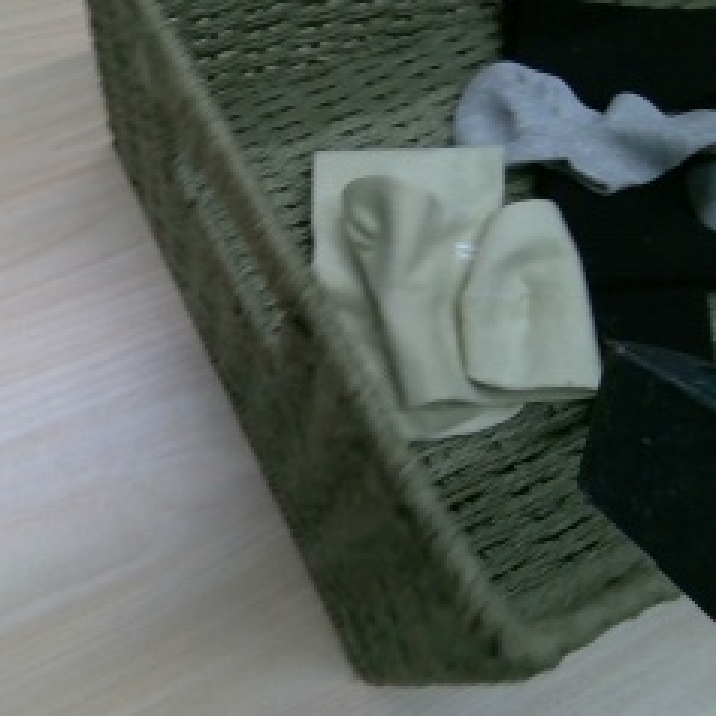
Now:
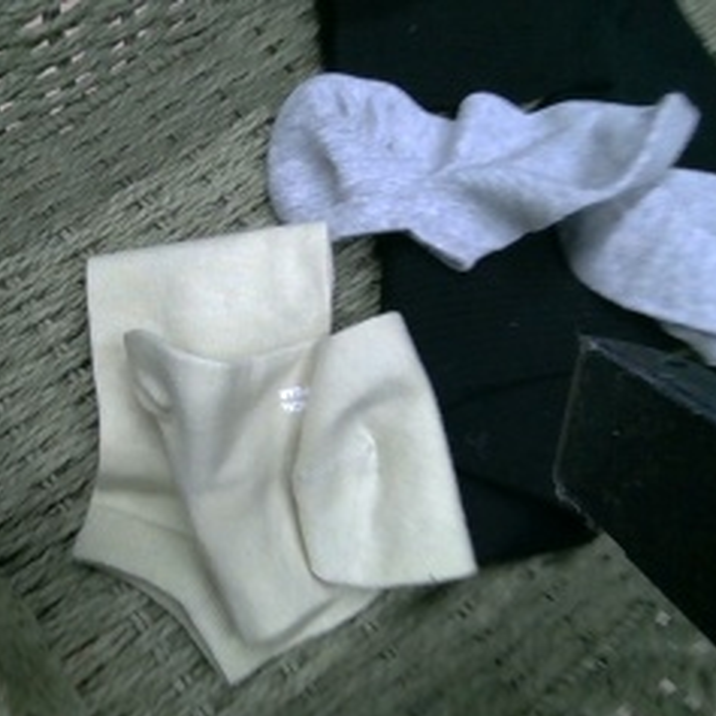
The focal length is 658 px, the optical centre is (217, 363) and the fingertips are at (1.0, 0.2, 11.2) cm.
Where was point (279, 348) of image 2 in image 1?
[460, 213]
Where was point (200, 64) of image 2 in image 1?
[409, 55]
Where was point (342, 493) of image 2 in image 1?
[499, 321]
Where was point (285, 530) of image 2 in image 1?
[449, 339]
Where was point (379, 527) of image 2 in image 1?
[526, 351]
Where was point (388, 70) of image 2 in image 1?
[556, 70]
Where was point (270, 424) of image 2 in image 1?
[448, 262]
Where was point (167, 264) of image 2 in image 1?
[377, 159]
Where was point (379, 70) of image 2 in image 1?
[549, 68]
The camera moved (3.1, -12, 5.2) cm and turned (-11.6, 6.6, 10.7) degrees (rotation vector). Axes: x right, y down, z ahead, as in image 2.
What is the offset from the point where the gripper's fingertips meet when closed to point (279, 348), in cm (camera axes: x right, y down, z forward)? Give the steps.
Same point in image 1: (460, 213)
Lens distortion: small
Corrected for the turn = (460, 213) rotated by (11.6, -6.6, -10.7) degrees = (346, 34)
Parallax in y = 34 - 348 = -314 px
Pixels from centre = 34 - 363 = -329 px
Depth = (focal length · move down - pixels from centre · move ahead) / parallax = (658 · (-12) - (-329) · 5.2) / (-314) = (-7896 - (-1710.8)) / (-314) = -6185.2 / (-314) = 19.7 cm
Right of the camera = (x - centre x) · depth / focal length = (279 - 217) · 19.7 / 658 = 1.9 cm
Down from the camera = (y - centre y) · depth / focal length = (348 - 363) · 19.7 / 658 = -0.4 cm
From the fingertips = (right, down, depth) - fingertips = (1.9, -0.4, 19.7) - (1.0, 0.2, 11.2) = (0.9, -0.6, 8.5) cm
Between the fingers? no
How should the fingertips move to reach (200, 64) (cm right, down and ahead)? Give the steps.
Same point in image 1: (409, 55)
Lens distortion: small
Corrected for the turn = (409, 55) rotated by (11.6, -6.6, -10.7) degrees = (269, -145)
Parallax in y = -145 - 64 = -209 px
Pixels from centre = -145 - 363 = -508 px
Depth = (focal length · move down - pixels from centre · move ahead) / parallax = (658 · (-12) - (-508) · 5.2) / (-209) = (-7896 - (-2641.6)) / (-209) = -5254.4 / (-209) = 25.1 cm
Right of the camera = (x - centre x) · depth / focal length = (200 - 217) · 25.1 / 658 = -0.6 cm
Down from the camera = (y - centre y) · depth / focal length = (64 - 363) · 25.1 / 658 = -11.4 cm
From the fingertips = (right, down, depth) - fingertips = (-0.6, -11.4, 25.1) - (1.0, 0.2, 11.2) = (-1.6, -11.6, 13.9) cm
Between the fingers? no
